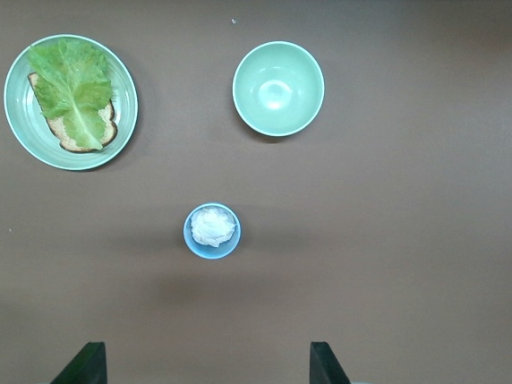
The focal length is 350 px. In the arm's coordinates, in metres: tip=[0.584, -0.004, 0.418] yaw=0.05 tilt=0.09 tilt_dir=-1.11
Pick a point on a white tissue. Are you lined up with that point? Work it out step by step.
White tissue: at (213, 224)
Going straight down, the gripper lands at: (215, 220)
Offset right in the picture ≈ -0.003 m
Offset up in the picture ≈ -0.006 m
Picture right, in the arm's axes = (cos(yaw), sin(yaw)) = (cos(0.05), sin(0.05)) = (0.999, 0.050)
Picture up, in the arm's axes = (-sin(yaw), cos(yaw)) = (-0.050, 0.999)
Move = offset right × picture right + offset up × picture up = -0.003 × (0.999, 0.050) + (-0.006) × (-0.050, 0.999) = (-0.003, -0.006) m
Target = tip + move = (0.584, -0.004) + (-0.003, -0.006) = (0.581, -0.010) m
Distance to move = √((-0.003)² + (-0.006)²) = 0.007 m
Lined up (within 0.02 m)? 0.007 < 0.02, so yes
